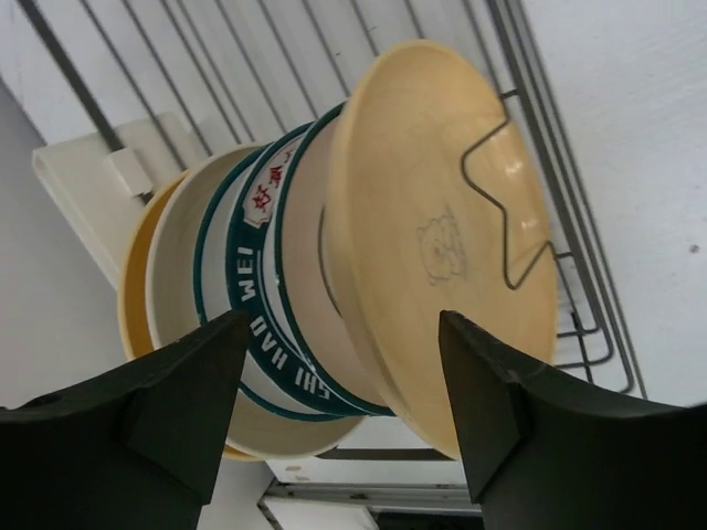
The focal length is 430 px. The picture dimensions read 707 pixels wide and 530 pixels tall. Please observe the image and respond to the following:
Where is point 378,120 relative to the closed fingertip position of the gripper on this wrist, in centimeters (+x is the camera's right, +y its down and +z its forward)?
(1.5, -7.7, 2.6)

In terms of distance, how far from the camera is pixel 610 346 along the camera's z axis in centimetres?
32.1

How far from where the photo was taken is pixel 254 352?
0.732ft

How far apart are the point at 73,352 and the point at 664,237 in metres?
0.612

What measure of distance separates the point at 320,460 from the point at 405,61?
50.0cm

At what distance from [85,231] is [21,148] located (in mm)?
405

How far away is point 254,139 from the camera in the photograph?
360 millimetres

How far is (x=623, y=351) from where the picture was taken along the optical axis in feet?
1.047

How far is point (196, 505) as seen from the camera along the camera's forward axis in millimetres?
106

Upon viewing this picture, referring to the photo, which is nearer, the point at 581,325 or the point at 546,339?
the point at 546,339

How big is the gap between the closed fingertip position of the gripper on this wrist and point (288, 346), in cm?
10.0

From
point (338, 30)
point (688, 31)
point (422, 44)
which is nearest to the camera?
point (422, 44)

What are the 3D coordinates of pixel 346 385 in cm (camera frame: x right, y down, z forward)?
(-0.5, 5.7, 21.5)

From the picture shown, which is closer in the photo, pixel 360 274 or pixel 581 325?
pixel 360 274

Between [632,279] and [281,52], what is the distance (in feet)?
0.977

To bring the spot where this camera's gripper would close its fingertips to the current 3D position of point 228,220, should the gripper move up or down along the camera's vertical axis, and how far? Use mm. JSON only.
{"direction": "up", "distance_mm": 42}

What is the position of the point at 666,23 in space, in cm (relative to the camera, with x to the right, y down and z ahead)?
(16.4, -13.1, 22.6)

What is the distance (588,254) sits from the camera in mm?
297

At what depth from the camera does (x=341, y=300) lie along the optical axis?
0.146m

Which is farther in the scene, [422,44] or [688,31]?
[688,31]

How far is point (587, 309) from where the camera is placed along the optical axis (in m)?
0.316

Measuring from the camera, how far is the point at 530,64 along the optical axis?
0.259 m

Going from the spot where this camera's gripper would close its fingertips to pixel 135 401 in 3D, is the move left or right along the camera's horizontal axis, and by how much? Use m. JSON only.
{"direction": "left", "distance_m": 0.034}

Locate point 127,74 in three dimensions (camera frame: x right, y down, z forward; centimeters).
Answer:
(-20.7, -17.8, 38.6)

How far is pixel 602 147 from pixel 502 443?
24.2cm

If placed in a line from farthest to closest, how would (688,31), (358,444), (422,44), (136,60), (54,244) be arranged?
(54,244) → (358,444) → (136,60) → (688,31) → (422,44)

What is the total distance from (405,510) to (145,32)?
0.569 metres
